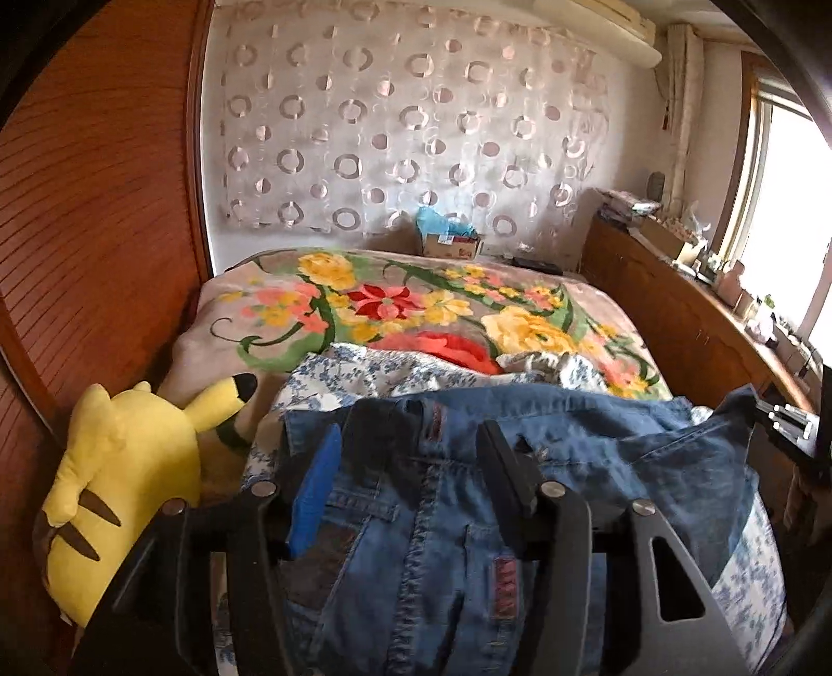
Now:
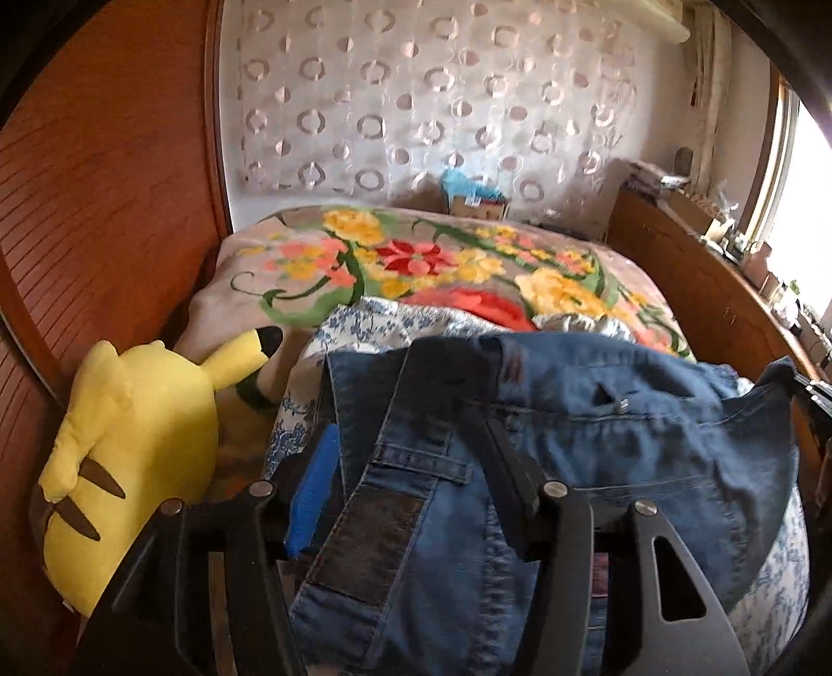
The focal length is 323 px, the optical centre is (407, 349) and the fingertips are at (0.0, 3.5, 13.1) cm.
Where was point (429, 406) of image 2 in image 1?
[364, 458]
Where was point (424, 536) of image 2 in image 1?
[356, 561]
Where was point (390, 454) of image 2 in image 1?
[333, 496]
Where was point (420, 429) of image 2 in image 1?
[357, 476]
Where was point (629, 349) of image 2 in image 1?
[564, 397]
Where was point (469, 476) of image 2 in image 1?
[396, 515]
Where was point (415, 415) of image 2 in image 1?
[353, 465]
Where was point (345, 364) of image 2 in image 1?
[299, 422]
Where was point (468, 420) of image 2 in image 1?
[397, 469]
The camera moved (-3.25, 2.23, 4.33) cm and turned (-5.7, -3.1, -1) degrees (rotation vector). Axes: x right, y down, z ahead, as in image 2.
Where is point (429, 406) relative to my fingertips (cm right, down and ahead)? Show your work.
Same point in image 1: (364, 458)
Lens distortion: small
Without the rotation = (364, 458) rotated by (5.7, 3.1, 1) degrees = (381, 422)
Shift in x = 381 - 429 = -48 px
Pixels from centre = 381 - 407 = -26 px
Depth = (focal length · move right - pixels from centre · move ahead) / shift = (323 · (-3.25) - (-26) · 4.33) / (-48) = (-1049.75 - (-112.58)) / (-48) = -937.17 / (-48) = 19.5 cm
Right of the camera = (x - centre x) · depth / focal length = (429 - 407) · 19.5 / 323 = 1.3 cm
Down from the camera = (y - centre y) · depth / focal length = (406 - 349) · 19.5 / 323 = 3.4 cm
Offset = (right, down, depth) - fingertips = (1.3, 3.4, 19.5) - (0.0, 3.5, 13.1) = (1.3, -0.1, 6.4) cm
If I closed now, would that point be between the fingertips? no
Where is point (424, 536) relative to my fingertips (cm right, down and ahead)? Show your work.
Same point in image 1: (356, 561)
Lens distortion: too large to triangulate
Estimated depth ≈ 14.4 cm
Right of the camera ≈ 0.9 cm
Down from the camera ≈ 9.5 cm
Offset = (right, down, depth) - fingertips = (0.9, 9.5, 14.4) - (0.0, 3.5, 13.1) = (0.9, 6.0, 1.3) cm
If I closed now, would that point be between the fingertips? no
